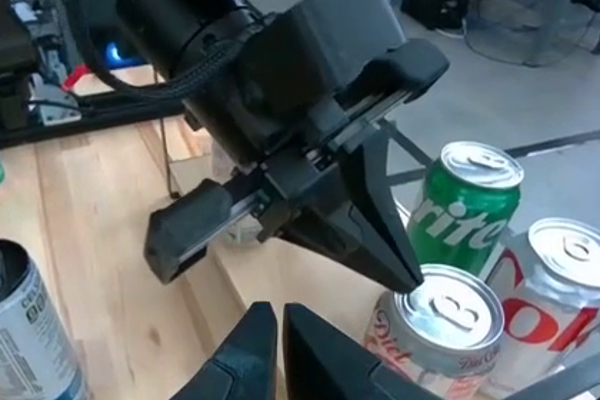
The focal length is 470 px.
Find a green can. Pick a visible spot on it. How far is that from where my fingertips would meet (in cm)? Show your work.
Where the fingertips would meet: at (290, 327), depth ≈ 10.9 cm
Green can: at (473, 196), depth ≈ 30.6 cm
Forward = object depth - fingertip depth = 30.6 - 10.9 = 19.7 cm
Right of the fingertips ≈ 14.0 cm
Down from the fingertips ≈ -5.2 cm
Straight-line distance = √(forward² + right² + down²) = √(19.7² + 14.0² + (-5.2)²) = 24.7 cm
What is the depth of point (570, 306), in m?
0.25
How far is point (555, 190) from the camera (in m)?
1.93
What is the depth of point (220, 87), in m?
0.21
